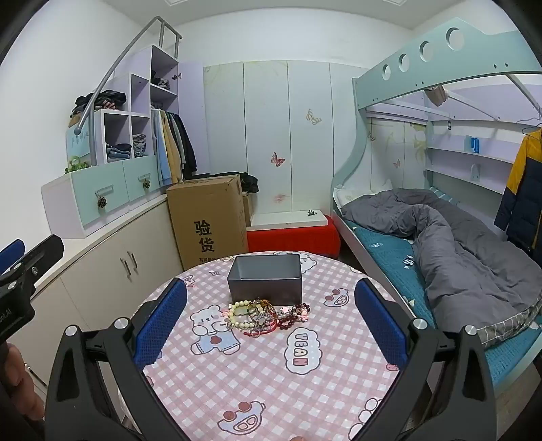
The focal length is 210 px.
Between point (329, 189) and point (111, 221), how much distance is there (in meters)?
1.756

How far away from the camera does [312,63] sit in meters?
1.497

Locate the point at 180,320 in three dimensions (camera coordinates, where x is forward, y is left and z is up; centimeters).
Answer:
(36.2, 18.1, -19.9)

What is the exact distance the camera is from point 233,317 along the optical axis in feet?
1.236

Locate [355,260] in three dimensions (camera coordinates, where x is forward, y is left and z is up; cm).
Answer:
(174.3, -76.6, -35.2)

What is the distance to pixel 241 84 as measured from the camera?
1.578m

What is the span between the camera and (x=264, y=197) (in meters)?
1.940

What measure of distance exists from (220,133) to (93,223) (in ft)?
4.436

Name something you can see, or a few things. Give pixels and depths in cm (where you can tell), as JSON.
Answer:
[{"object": "grey box", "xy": [266, 280], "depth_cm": 38.0}, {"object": "pale bead bracelet", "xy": [237, 314]}, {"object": "dark red bead bracelet", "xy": [295, 315]}, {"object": "round counter", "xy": [271, 390], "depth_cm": 22.2}]

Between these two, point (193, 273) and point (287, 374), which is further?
point (193, 273)

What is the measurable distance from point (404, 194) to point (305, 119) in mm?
1080

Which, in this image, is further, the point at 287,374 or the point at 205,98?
the point at 205,98

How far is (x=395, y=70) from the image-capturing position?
0.868 m

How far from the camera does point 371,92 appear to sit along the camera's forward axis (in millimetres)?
1271

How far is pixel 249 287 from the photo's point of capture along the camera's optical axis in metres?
0.390

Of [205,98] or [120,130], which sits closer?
[120,130]

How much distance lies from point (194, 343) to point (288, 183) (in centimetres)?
171.0

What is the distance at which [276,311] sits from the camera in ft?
1.262
